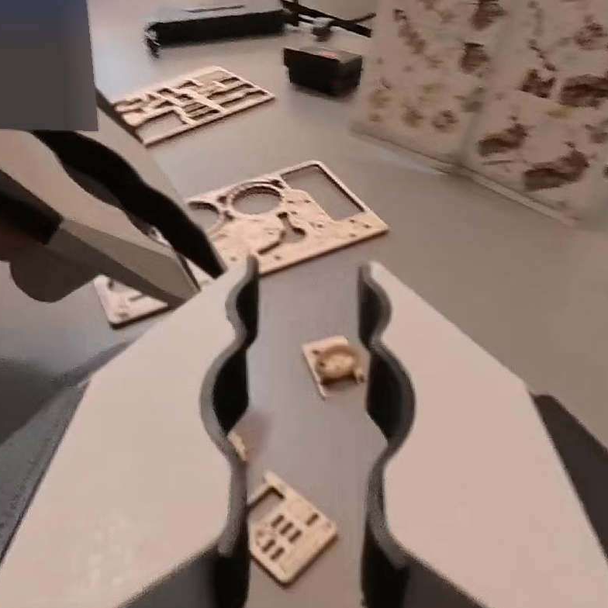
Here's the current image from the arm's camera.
Out of point (182, 51) and point (496, 488), closest to the camera is point (496, 488).
The range from the camera to point (91, 174) is 0.257m.
Ranking point (346, 600) and point (129, 60) by depth, the farther comes out as point (129, 60).
In terms of distance to the camera, between point (568, 385) and point (584, 174) the larger belongs to point (584, 174).
